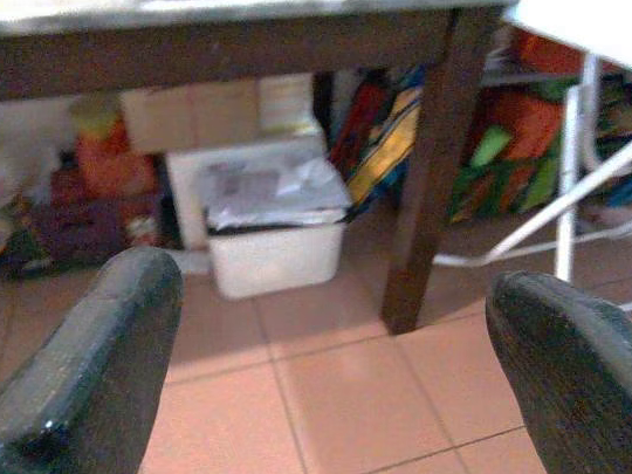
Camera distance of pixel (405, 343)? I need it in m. Somewhere near 1.021m.
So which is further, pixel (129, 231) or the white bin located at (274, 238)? My answer is pixel (129, 231).
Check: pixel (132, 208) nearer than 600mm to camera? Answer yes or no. No.
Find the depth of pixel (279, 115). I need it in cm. 113.5cm, roughly.
